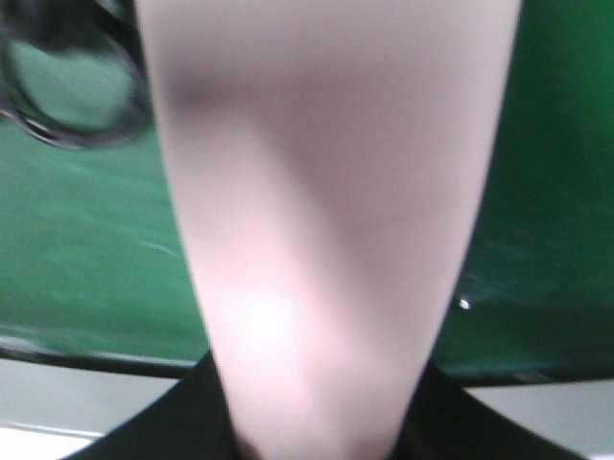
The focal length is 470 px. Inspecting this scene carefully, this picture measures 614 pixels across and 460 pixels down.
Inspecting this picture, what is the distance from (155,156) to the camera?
177 mm

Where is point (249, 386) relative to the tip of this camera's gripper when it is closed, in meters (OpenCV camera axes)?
(-0.009, -0.001, -0.040)

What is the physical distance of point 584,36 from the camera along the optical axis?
0.150m

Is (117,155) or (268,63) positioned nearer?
(268,63)

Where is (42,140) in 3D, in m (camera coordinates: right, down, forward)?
(-0.096, -0.028, 0.175)

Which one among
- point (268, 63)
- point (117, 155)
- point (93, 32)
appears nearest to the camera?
point (268, 63)

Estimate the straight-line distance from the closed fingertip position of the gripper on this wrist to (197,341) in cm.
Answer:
9.9

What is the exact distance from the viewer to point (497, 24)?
0.100 metres

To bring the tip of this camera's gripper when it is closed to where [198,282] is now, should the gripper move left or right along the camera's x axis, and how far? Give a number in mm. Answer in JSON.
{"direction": "left", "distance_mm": 17}

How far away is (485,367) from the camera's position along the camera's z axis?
200 mm

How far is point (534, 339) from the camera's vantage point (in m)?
0.196

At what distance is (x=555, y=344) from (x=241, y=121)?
182 millimetres

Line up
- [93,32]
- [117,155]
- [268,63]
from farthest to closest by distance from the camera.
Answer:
[117,155], [93,32], [268,63]

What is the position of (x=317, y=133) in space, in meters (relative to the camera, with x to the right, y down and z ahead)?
(0.001, -0.011, 0.064)

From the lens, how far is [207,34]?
0.065 meters

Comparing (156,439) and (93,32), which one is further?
(93,32)

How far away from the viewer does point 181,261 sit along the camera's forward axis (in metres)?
0.192

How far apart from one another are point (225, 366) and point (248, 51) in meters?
0.047

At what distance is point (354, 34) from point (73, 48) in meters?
0.129

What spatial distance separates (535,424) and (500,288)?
0.049 m

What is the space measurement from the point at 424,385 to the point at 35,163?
6.52 inches

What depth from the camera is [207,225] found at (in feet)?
0.234

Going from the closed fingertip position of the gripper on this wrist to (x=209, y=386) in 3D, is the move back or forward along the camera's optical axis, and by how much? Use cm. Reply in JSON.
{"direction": "back", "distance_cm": 4.1}

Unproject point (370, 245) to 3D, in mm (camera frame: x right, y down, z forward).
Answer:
(9, 4, 68)

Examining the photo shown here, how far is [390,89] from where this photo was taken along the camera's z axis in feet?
0.202

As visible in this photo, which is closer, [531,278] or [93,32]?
[93,32]
